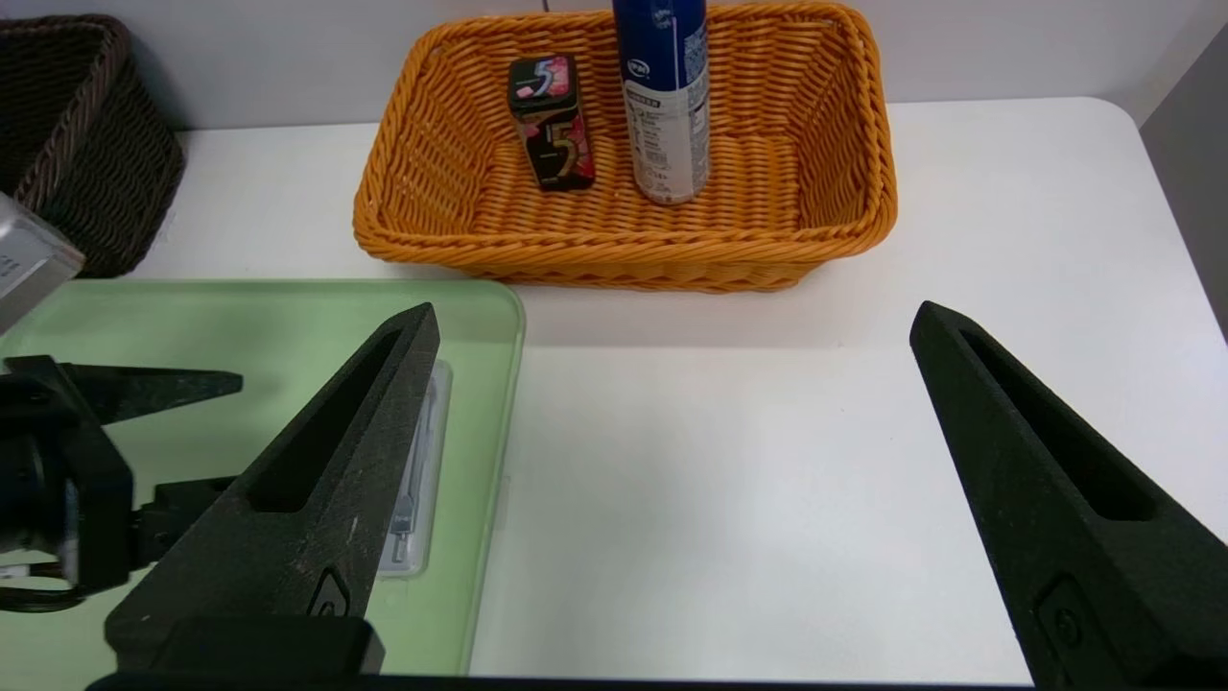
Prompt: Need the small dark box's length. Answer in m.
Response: Around 0.087m

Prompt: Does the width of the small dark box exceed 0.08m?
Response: No

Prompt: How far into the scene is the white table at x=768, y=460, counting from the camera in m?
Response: Around 0.343m

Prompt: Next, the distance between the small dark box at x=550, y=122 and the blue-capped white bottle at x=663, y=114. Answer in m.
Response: Around 0.076m

